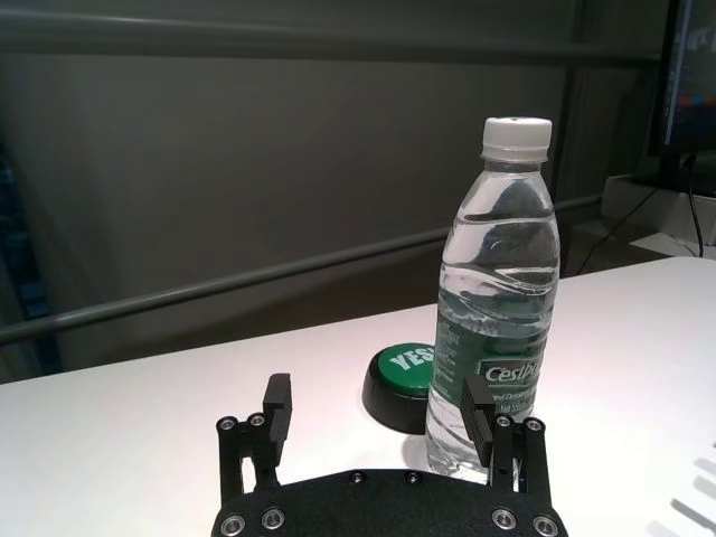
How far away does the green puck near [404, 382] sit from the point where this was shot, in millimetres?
The depth is 325 mm.

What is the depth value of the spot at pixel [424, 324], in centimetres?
47.4 cm from the camera.

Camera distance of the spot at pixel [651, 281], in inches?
22.4 in from the camera.

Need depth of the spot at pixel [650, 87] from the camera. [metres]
Roughly 1.130 m.

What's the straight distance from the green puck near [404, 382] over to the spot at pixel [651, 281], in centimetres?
43.4 cm

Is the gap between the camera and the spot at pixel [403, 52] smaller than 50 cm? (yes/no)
No

